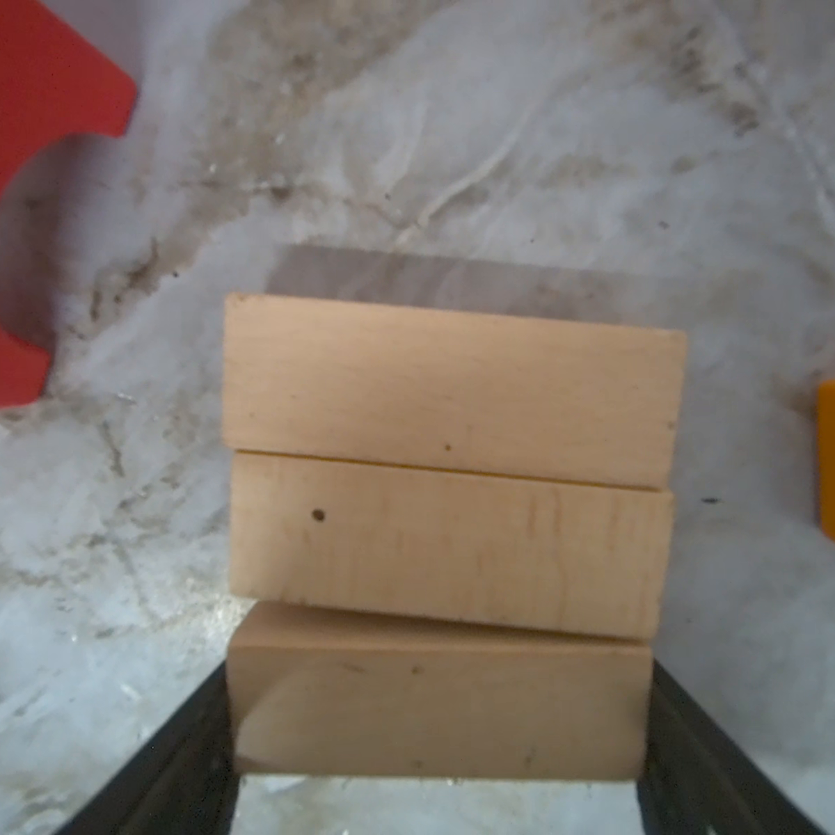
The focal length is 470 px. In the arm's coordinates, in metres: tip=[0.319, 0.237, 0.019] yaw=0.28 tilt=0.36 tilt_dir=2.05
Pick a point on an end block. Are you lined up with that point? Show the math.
End block: pixel (430, 729)
Spot straight below the gripper: (433, 681)
Gap right in the picture ≈ 0.000 m
Gap up in the picture ≈ 0.000 m
Picture right, in the arm's axes = (cos(yaw), sin(yaw)) = (cos(0.28), sin(0.28)) = (0.961, 0.276)
Picture up, in the arm's axes = (-sin(yaw), cos(yaw)) = (-0.276, 0.961)
Move = gap right × picture right + gap up × picture up = 0.000 × (0.961, 0.276) + 0.000 × (-0.276, 0.961) = (0.000, 0.000) m
Target = tip + move = (0.319, 0.237) + (0.000, 0.000) = (0.319, 0.237) m
Distance to move = √(0.000² + 0.000²) = 0.000 m
Lined up (within 0.02 m)? 0.000 < 0.02, so yes
